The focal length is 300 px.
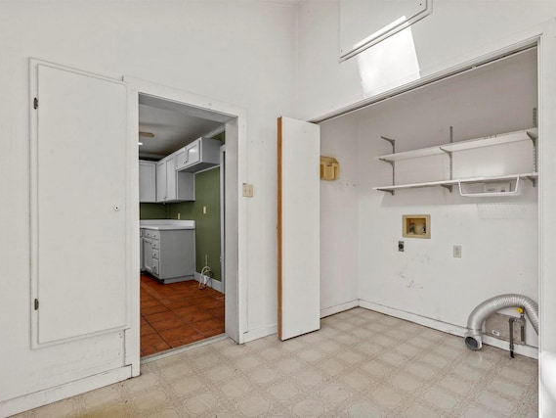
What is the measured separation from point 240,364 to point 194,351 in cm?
46

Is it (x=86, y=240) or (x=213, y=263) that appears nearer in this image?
(x=86, y=240)

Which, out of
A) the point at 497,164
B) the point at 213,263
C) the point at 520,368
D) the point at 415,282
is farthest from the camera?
the point at 213,263

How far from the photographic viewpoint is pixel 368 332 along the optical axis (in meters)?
2.83

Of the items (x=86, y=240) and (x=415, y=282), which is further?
(x=415, y=282)

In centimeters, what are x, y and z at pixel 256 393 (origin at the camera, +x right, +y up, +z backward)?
(-13, -115, -190)

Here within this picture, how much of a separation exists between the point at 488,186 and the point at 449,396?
67.7 inches

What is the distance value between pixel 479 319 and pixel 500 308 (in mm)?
184

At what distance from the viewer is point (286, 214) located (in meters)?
2.70

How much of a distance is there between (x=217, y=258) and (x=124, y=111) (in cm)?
296

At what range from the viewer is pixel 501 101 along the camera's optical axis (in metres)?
2.48

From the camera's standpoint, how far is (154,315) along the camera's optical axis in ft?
11.3

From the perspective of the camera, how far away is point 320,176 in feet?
10.3

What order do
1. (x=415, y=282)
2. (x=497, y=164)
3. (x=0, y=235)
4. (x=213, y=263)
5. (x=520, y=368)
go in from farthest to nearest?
(x=213, y=263)
(x=415, y=282)
(x=497, y=164)
(x=520, y=368)
(x=0, y=235)

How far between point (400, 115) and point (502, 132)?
1026 millimetres

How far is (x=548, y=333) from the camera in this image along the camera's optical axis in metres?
1.39

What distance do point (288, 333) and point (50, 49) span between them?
104 inches

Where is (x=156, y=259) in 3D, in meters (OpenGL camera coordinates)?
(-2.02, -0.85, -5.15)

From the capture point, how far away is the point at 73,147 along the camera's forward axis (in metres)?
1.89

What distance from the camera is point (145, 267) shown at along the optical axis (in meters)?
5.73

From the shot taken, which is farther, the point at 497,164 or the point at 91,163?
the point at 497,164

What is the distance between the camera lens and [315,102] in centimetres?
280

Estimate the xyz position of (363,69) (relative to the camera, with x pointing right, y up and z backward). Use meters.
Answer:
(0.67, 1.09, -2.35)
